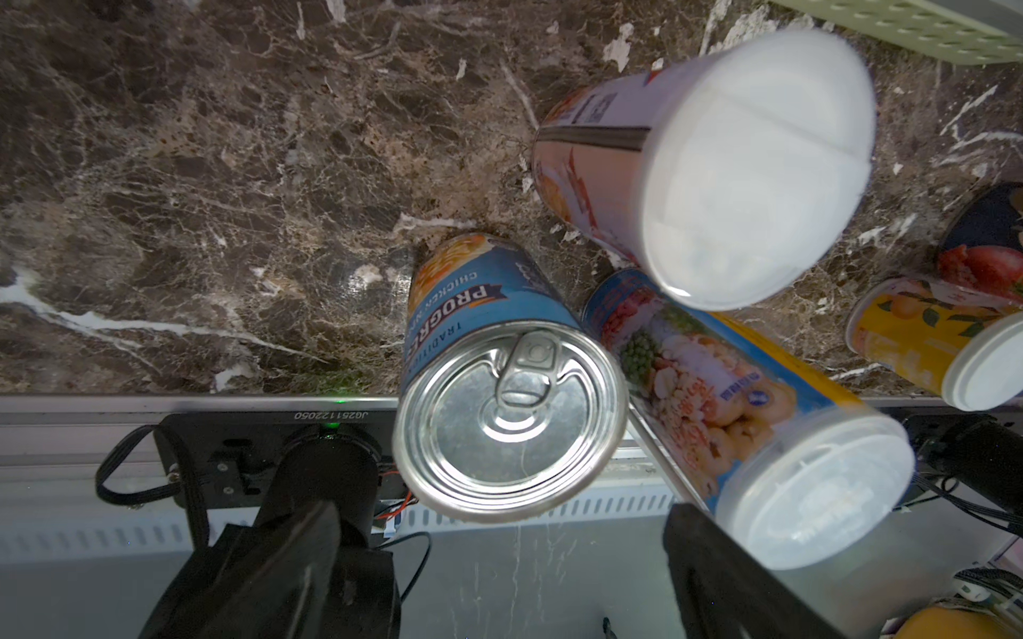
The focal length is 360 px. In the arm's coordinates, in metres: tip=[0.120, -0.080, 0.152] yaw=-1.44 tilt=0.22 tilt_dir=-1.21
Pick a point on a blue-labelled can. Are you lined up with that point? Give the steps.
Blue-labelled can: pixel (513, 409)
Where the gripper would land: (478, 428)
Gap right in the picture ~ 0.013 m
Gap up in the picture ~ 0.005 m
Picture right, in the arm's axes = (cos(yaw), sin(yaw)) = (cos(-1.44), sin(-1.44)) = (0.130, -0.991)
Picture up, in the arm's axes = (-sin(yaw), cos(yaw)) = (0.991, 0.130)
Move = gap right * picture right + gap up * picture up = 0.013 * (0.130, -0.991) + 0.005 * (0.991, 0.130) = (0.007, -0.012) m
Target = tip + move = (0.120, -0.080) + (0.007, -0.012) = (0.127, -0.092) m
Length of the move = sqrt(0.007**2 + (-0.012)**2) = 0.014 m
Lined up (within 0.02 m)? 0.014 < 0.02, so yes
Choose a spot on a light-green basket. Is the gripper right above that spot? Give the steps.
Light-green basket: pixel (918, 25)
Where the gripper would land: (478, 428)
Gap right in the picture ~ 0.273 m
Gap up in the picture ~ 0.143 m
Picture right, in the arm's axes = (cos(yaw), sin(yaw)) = (cos(-1.44), sin(-1.44)) = (0.130, -0.991)
Picture up, in the arm's axes = (-sin(yaw), cos(yaw)) = (0.991, 0.130)
Move = gap right * picture right + gap up * picture up = 0.273 * (0.130, -0.991) + 0.143 * (0.991, 0.130) = (0.177, -0.252) m
Target = tip + move = (0.120, -0.080) + (0.177, -0.252) = (0.297, -0.332) m
Length of the move = sqrt(0.177**2 + (-0.252)**2) = 0.308 m
Lined up (within 0.02 m)? 0.308 >= 0.02, so no
